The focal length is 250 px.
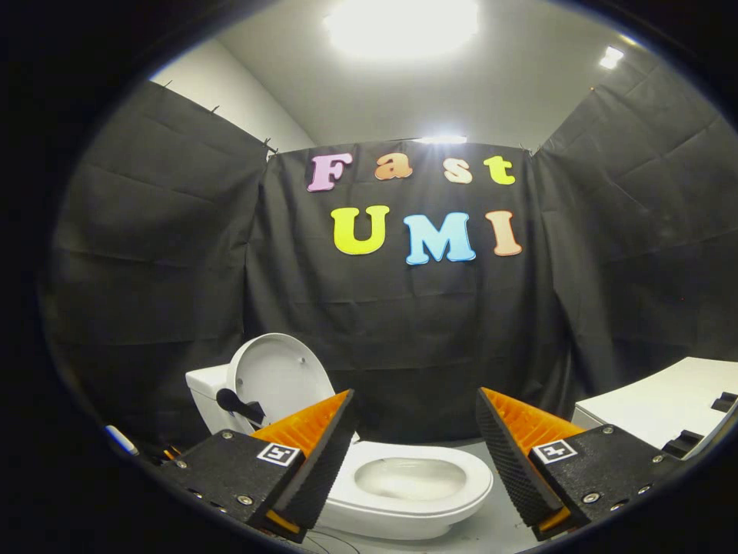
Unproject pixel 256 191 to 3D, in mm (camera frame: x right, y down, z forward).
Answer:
(-777, -637, 1476)

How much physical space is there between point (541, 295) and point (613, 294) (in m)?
0.471

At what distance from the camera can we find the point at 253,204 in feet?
4.733

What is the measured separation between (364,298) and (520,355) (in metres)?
0.904

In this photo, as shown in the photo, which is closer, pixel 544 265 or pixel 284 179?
pixel 544 265

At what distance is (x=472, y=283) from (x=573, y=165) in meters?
1.018

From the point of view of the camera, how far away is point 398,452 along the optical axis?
0.487 metres

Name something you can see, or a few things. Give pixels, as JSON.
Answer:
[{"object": "black handle", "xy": [237, 404]}, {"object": "white tank", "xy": [204, 385]}, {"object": "grey floor", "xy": [491, 531]}, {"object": "white toilet", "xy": [414, 496]}]

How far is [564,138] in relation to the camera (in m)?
0.971

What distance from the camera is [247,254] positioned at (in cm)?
136.0

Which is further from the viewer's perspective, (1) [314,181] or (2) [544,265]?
(1) [314,181]

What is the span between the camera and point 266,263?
4.426 feet

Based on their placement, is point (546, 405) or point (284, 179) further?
point (284, 179)

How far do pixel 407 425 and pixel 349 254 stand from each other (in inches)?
42.74

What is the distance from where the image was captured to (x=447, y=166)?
1.436 m

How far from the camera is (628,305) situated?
55.2 cm

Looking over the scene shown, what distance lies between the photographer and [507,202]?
1.306 m

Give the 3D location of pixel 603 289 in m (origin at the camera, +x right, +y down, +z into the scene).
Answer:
(0.946, 0.049, 0.701)
